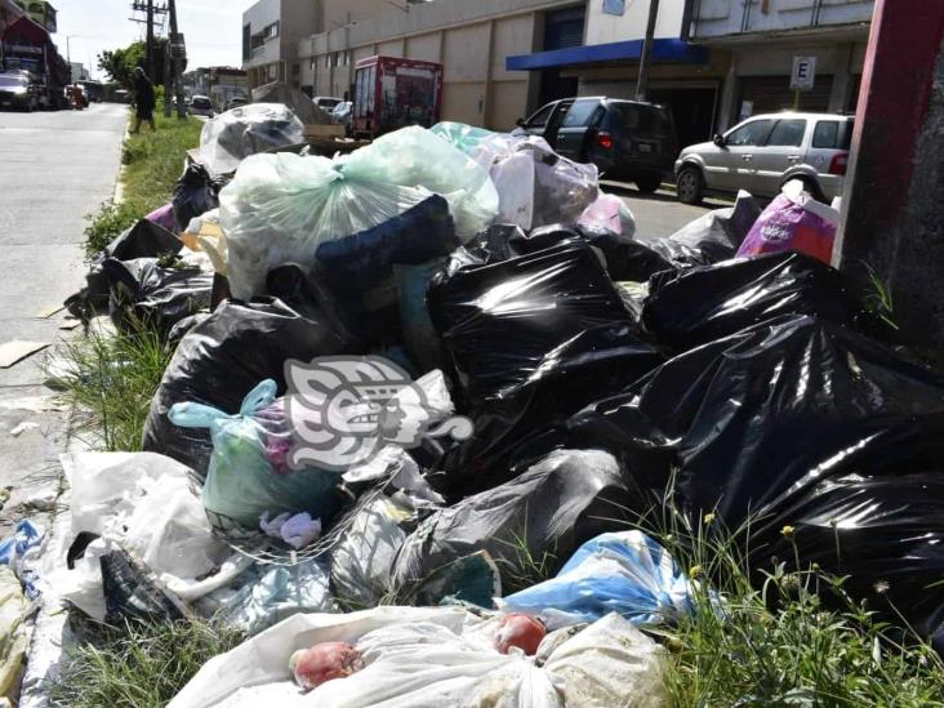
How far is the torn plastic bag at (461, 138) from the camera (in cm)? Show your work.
Endpoints: (429, 128), (493, 134)
Real size ≈ 37.1 cm
Apparent size = √((493 − 429)² + (134 − 128)²) = 64 px
Focal length ≈ 830 px
Distance from the camera = focal length × real size ÷ apparent size = 830 × 37.1 ÷ 64 = 481.1 cm
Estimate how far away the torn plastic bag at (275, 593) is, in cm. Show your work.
Endpoints: (200, 611), (327, 572)
Real size ≈ 33.8 cm
Apparent size = √((327 − 200)² + (611 − 572)²) = 133 px
Distance from the camera = focal length × real size ÷ apparent size = 830 × 33.8 ÷ 133 = 210.9 cm
